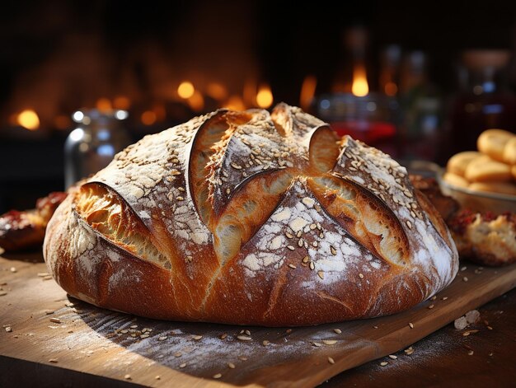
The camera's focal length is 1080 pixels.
Measured from the camera, the glass jar at pixel (x=93, y=142) is 992 mm away.
Taking its longest dimension, the crusty bread loaf at pixel (x=251, y=226) measures about 262 mm.
The glass jar at pixel (x=93, y=142) lies at a distance from the crusty bread loaf at pixel (x=251, y=226) of about 321 mm.
